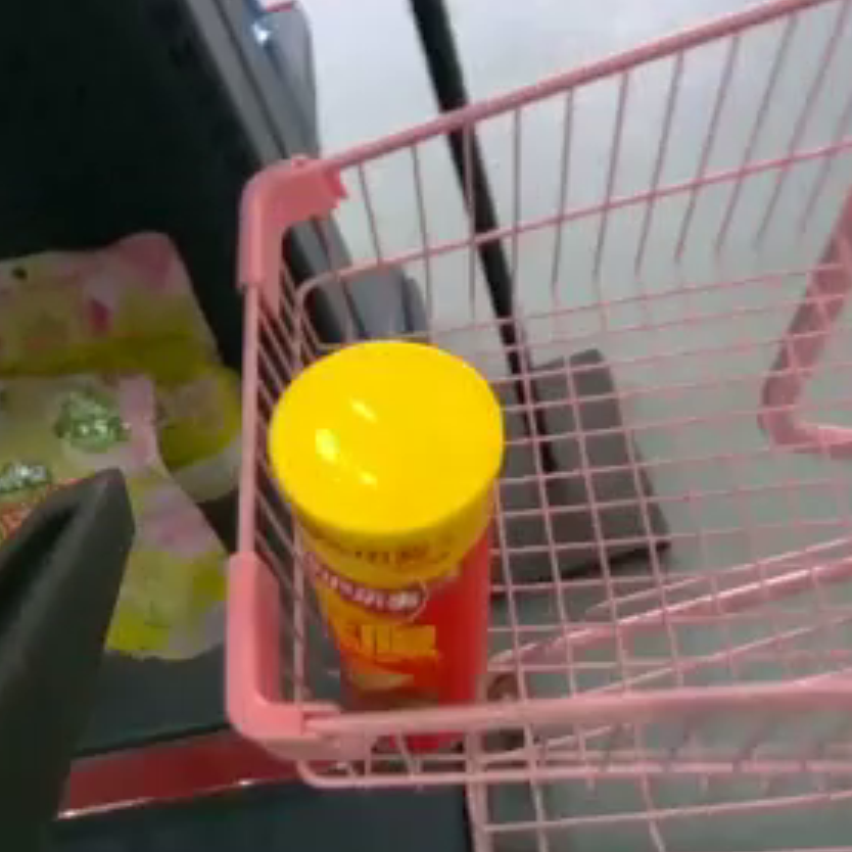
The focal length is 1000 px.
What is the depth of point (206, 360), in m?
0.578
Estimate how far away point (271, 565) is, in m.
0.411
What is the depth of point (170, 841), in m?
1.008
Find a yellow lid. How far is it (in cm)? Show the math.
Location: (387, 430)
Edges: (270, 454), (501, 425)
Apparent span = sqrt((501 - 270)^2 + (454 - 425)^2) = 233 px
Actual span ≈ 6.7 cm
Distance = focal length * actual span / apparent span = 1000 * 6.7 / 233 = 28.8 cm
